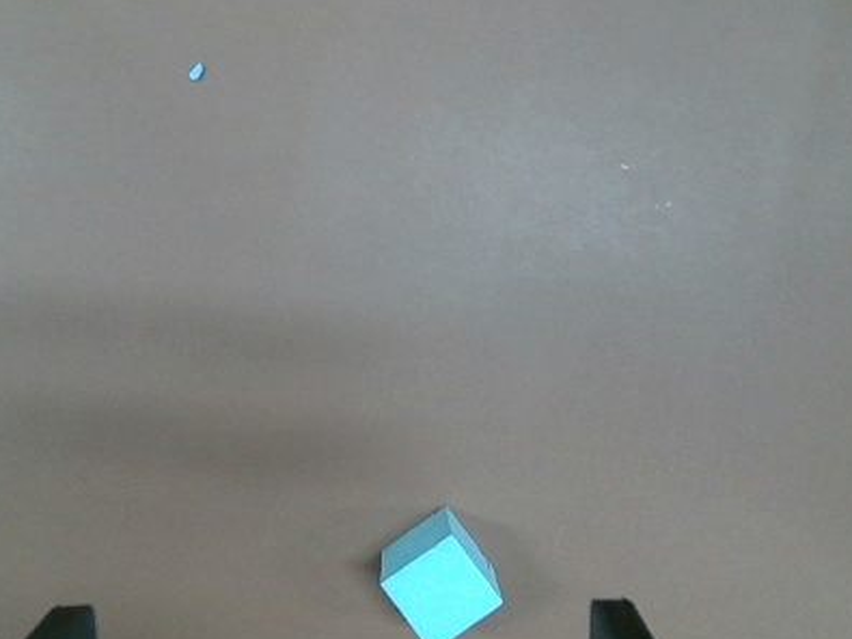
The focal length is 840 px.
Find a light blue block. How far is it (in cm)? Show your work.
Position in the image: (441, 579)
Endpoints: (406, 534), (471, 628)
Apparent span = sqrt((471 - 406)^2 + (628 - 534)^2) = 114 px
Real span: about 7.6 cm
Depth = focal length * real span / apparent span = 840 * 7.6 / 114 = 56.0 cm
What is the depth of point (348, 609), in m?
0.61
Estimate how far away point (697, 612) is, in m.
0.60
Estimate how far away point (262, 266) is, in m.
0.59
